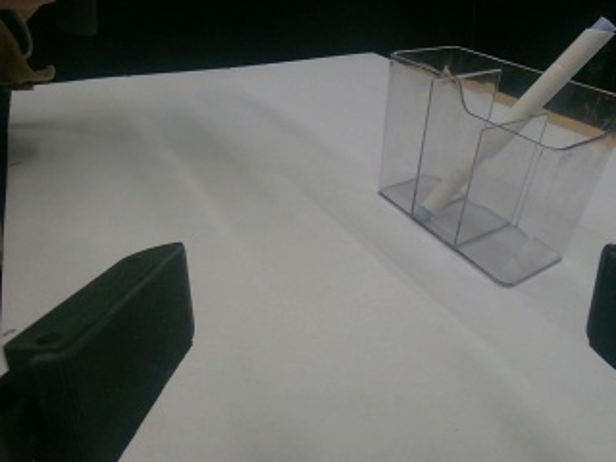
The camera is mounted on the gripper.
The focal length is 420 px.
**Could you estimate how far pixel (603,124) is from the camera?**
20.5 centimetres

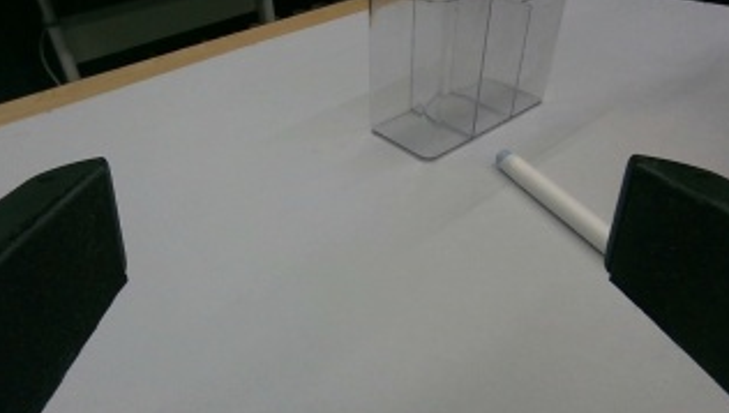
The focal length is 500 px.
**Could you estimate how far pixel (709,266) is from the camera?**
7.6 centimetres

